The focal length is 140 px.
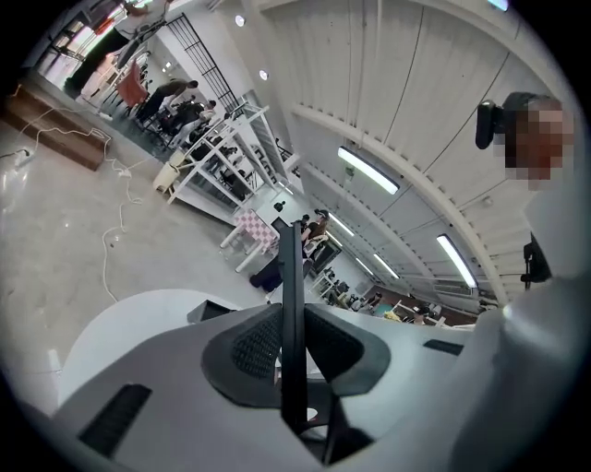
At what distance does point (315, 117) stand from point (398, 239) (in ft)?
11.13

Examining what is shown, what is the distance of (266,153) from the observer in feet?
9.34

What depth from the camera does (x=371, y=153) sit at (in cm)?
197.8

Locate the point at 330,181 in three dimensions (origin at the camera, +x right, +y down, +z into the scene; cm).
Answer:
(111.0, -159.0, 370.3)

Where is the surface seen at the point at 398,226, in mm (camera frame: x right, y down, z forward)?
(2574, -260, 2847)

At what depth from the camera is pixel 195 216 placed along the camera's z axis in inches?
79.95

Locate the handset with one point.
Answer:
[292,323]

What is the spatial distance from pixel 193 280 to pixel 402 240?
4279 millimetres

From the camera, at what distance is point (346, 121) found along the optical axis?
181.7cm

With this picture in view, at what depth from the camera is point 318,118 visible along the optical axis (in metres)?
1.99

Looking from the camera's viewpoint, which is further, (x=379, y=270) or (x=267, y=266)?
(x=379, y=270)

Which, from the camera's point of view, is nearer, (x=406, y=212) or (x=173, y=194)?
(x=173, y=194)

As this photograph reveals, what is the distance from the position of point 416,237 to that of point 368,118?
265.7cm

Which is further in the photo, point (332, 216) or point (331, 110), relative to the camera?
point (332, 216)

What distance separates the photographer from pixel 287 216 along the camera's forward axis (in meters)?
5.04

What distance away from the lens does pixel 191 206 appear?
2.13 meters

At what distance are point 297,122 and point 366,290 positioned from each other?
594.3cm

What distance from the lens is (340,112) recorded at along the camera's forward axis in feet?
5.72
